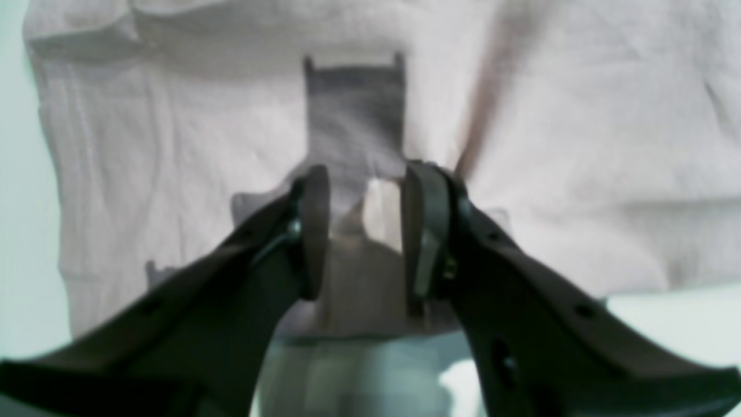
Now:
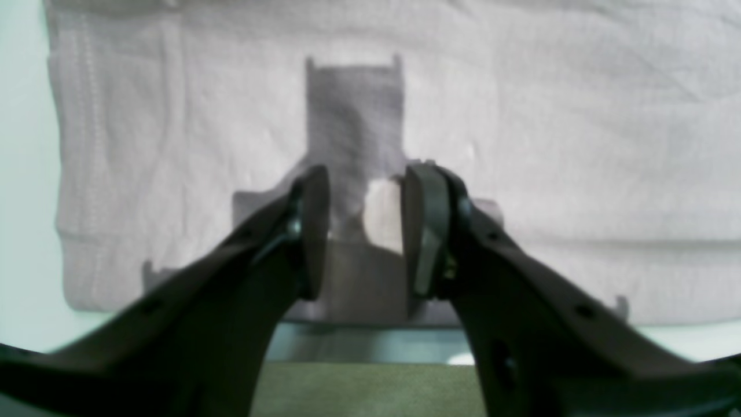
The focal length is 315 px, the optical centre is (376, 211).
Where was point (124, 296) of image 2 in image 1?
hidden
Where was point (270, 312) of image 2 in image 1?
on the gripper
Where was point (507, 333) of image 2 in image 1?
on the gripper
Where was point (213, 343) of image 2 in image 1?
on the gripper
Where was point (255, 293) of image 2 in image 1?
on the gripper
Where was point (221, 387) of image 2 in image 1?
on the gripper
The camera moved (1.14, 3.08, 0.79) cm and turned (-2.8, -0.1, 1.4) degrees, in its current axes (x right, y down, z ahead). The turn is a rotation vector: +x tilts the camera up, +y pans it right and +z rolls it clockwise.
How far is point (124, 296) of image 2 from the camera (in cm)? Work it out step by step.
Same point in image 1: hidden, so can't triangulate
Depth ≈ 14.1 cm
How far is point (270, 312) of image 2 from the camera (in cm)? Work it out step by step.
Same point in image 1: it moves with the camera, so can't triangulate
Depth ≈ 8.5 cm
